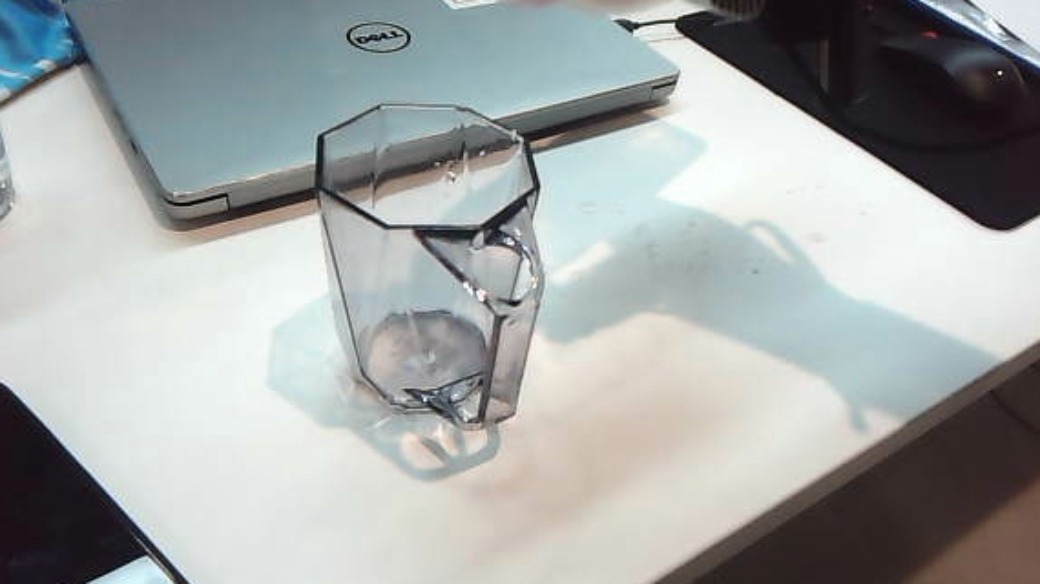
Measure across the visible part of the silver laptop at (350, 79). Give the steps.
Actual size ~ 32.1 cm
Edges: (118, 111), (638, 41)
Apparent size = sqrt((638 - 118)**2 + (111 - 41)**2) = 525 px
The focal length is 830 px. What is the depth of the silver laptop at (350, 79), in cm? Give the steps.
Distance from the camera = focal length * actual size / apparent size = 830 * 32.1 / 525 = 50.7 cm
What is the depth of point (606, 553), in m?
0.301
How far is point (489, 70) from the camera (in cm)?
50.7
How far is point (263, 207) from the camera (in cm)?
42.5
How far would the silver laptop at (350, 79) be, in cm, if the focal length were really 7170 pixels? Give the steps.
Distance from the camera = focal length * actual size / apparent size = 7170 * 32.1 / 525 = 438.4 cm
